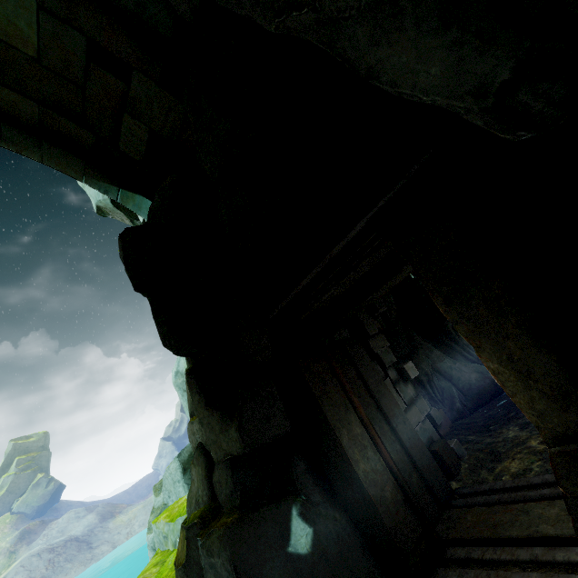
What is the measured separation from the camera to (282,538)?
12.5 feet

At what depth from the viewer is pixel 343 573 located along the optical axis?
11.8 feet

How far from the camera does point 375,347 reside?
6173 millimetres

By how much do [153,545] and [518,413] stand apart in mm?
12082

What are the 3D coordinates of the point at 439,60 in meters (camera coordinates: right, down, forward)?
(0.72, -1.10, 1.40)

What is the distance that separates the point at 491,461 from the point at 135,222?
10245mm

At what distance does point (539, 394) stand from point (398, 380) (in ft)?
12.6

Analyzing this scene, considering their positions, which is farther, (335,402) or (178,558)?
(178,558)

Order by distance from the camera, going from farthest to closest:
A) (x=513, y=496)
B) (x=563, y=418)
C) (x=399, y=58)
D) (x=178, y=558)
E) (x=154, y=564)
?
(x=154, y=564)
(x=178, y=558)
(x=513, y=496)
(x=563, y=418)
(x=399, y=58)

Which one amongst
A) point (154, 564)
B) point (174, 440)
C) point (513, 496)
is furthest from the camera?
point (174, 440)

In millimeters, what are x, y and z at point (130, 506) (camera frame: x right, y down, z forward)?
(-25335, 34748, 46378)

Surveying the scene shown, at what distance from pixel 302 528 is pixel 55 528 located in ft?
189

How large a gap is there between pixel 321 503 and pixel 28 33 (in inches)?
317

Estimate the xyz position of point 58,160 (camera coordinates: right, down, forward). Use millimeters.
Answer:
(-4484, -2499, 5654)

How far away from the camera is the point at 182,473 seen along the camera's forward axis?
11385mm

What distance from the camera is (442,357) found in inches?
359

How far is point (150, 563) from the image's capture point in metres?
8.57

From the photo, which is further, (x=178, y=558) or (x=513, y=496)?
(x=178, y=558)

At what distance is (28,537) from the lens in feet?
127

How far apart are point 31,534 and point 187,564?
55.5 meters

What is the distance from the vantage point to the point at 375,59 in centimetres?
160

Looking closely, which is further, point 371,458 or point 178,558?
point 178,558

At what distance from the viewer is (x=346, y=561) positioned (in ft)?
12.0
